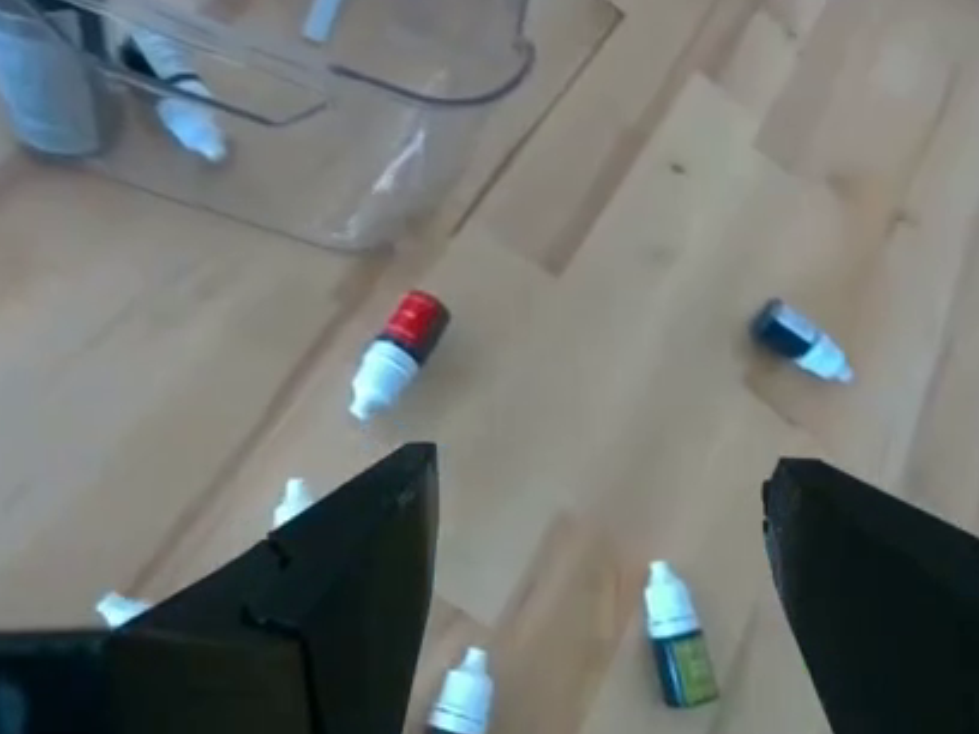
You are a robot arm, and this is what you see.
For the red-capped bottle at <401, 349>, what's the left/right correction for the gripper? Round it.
left by 2 inches
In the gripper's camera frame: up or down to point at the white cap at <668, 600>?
down
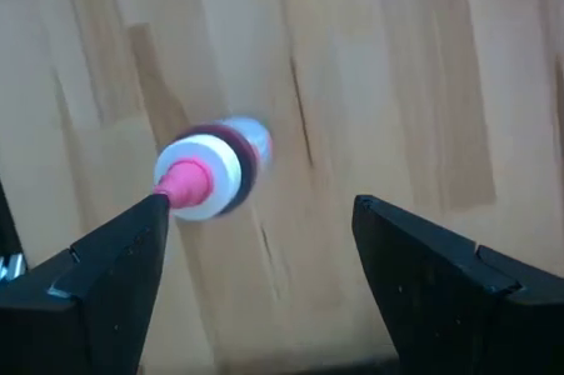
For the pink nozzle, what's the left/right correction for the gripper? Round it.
left by 1 inch
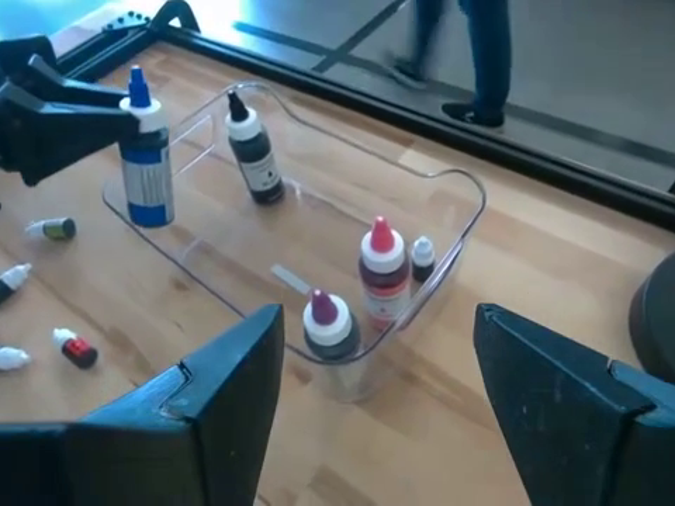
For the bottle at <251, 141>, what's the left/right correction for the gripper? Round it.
left by 4 inches
